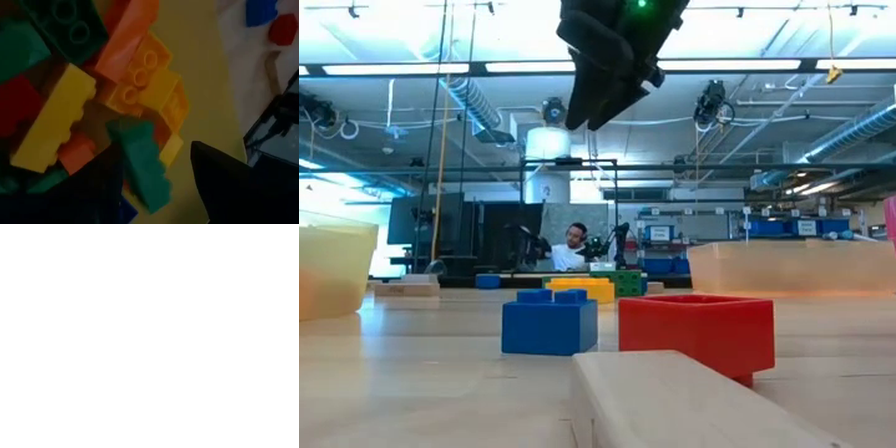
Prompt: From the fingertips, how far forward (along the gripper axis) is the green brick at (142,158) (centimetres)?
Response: 0.9 centimeters

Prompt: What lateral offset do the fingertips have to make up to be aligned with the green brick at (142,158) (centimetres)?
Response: left: 0.9 centimeters

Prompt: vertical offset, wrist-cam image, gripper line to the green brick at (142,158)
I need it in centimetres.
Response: down: 1.2 centimeters

